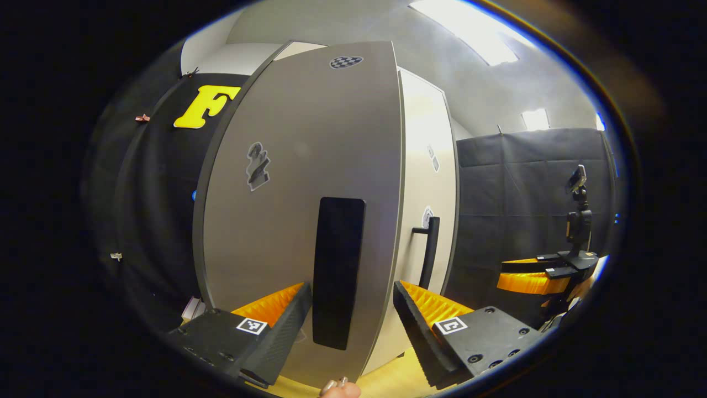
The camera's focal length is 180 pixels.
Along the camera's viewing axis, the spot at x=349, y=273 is 5 in out.
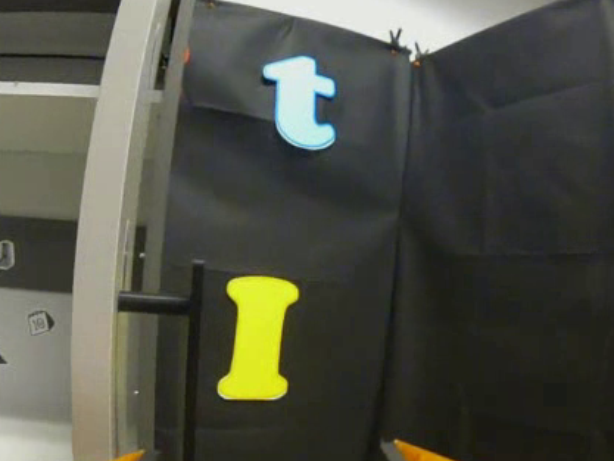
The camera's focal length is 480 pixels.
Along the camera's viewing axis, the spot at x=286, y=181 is 41 in out.
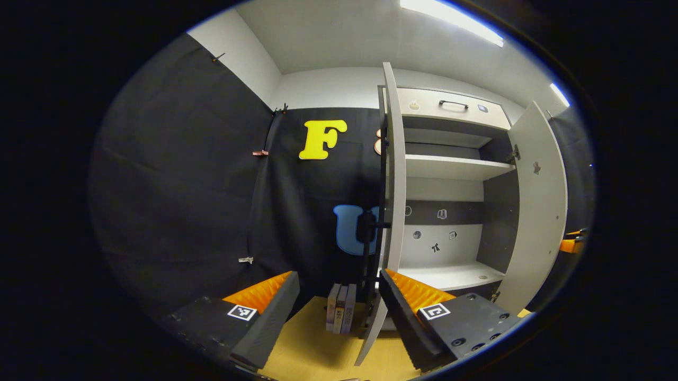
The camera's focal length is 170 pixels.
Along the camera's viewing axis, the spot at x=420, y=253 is 26 in out.
